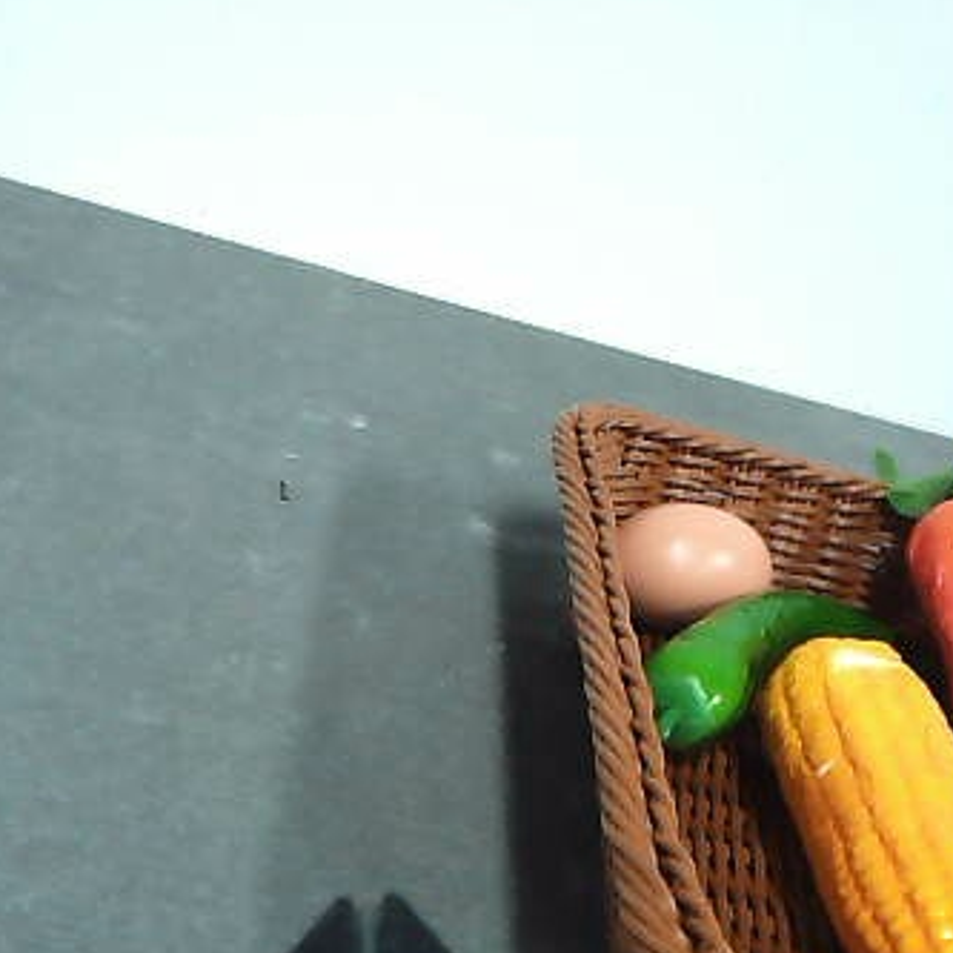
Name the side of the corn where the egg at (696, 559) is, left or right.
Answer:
left
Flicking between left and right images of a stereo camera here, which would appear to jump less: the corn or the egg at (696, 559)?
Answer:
the egg
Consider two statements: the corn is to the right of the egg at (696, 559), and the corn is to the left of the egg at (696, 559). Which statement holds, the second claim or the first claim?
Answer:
the first claim
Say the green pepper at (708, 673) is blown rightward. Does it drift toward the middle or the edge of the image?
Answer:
the edge
